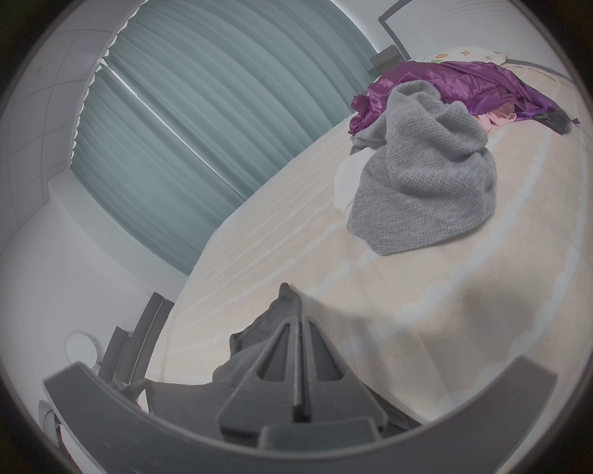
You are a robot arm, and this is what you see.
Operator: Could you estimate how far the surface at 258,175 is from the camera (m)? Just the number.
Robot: 1.321
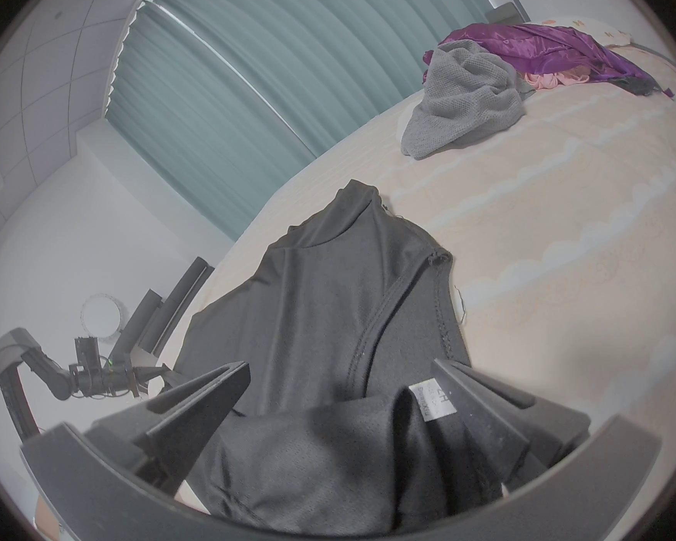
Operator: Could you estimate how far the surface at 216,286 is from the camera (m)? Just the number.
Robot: 0.565
